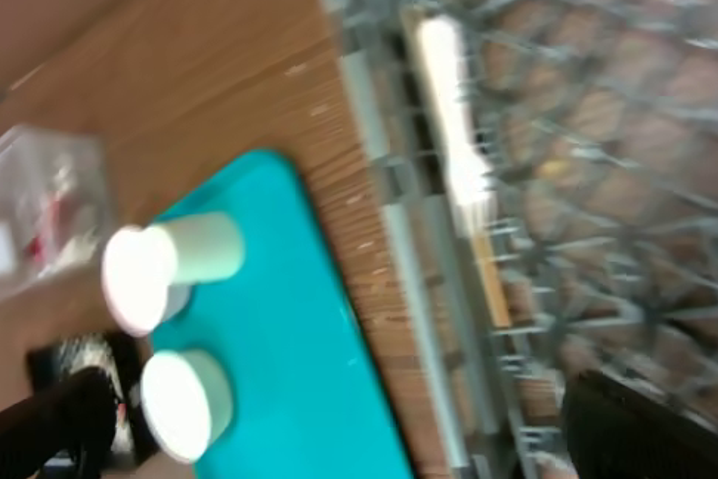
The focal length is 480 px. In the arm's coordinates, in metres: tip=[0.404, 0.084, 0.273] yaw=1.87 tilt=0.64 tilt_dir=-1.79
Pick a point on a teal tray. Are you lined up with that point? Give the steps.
Teal tray: pixel (310, 435)
Going straight down, the gripper lands at: (561, 229)
Gap right in the image ≈ -0.216 m
Gap up in the image ≈ -0.226 m
Image right, in the arm's axes = (cos(yaw), sin(yaw)) = (cos(1.87), sin(1.87)) = (-0.295, 0.956)
Image up, in the arm's axes = (-sin(yaw), cos(yaw)) = (-0.956, -0.295)
Move = gap right × image right + gap up × image up = -0.216 × (-0.295, 0.956) + (-0.226) × (-0.956, -0.295) = (0.280, -0.140) m
Goal = tip + move = (0.404, 0.084) + (0.280, -0.140) = (0.684, -0.056) m
Distance to move = √(0.280² + (-0.140)²) = 0.313 m
Lined up (within 0.02 m)? 0.313 ≥ 0.02, so no
